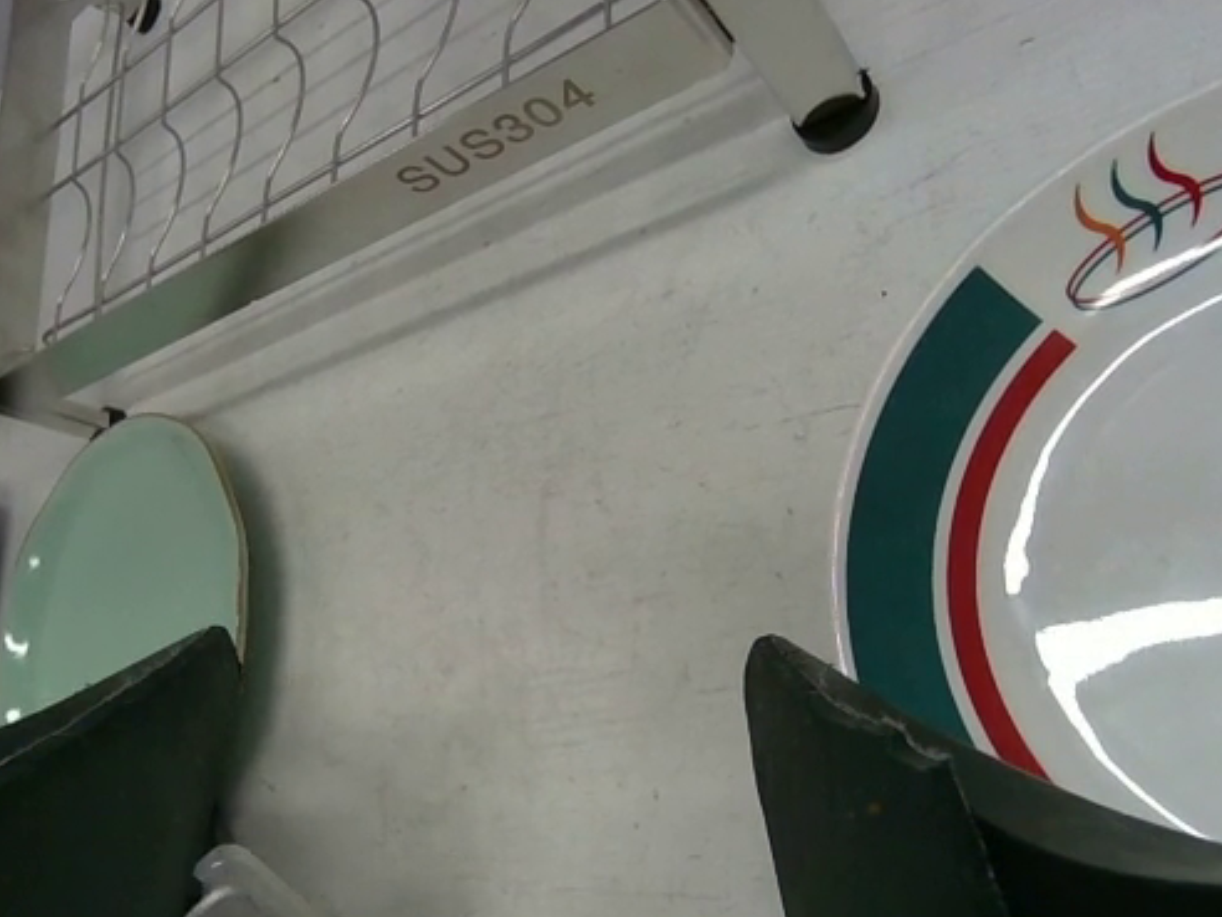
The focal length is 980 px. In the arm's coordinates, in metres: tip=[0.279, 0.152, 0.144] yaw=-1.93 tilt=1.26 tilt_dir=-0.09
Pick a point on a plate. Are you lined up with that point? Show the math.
Plate: pixel (1079, 560)
Spot straight below the gripper: (825, 728)
Error right in the image ≈ 0.064 m
Error up in the image ≈ 0.032 m
Image right, in the arm's axes = (cos(yaw), sin(yaw)) = (cos(-1.93), sin(-1.93)) = (-0.352, -0.936)
Image up, in the arm's axes = (-sin(yaw), cos(yaw)) = (0.936, -0.352)
Move = error right × image right + error up × image up = 0.064 × (-0.352, -0.936) + 0.032 × (0.936, -0.352) = (0.007, -0.071) m
Target = tip + move = (0.279, 0.152) + (0.007, -0.071) = (0.286, 0.081) m
Length of the move = √(0.007² + (-0.071)²) = 0.071 m
Lined up (within 0.02 m)? 0.071 ≥ 0.02, so no
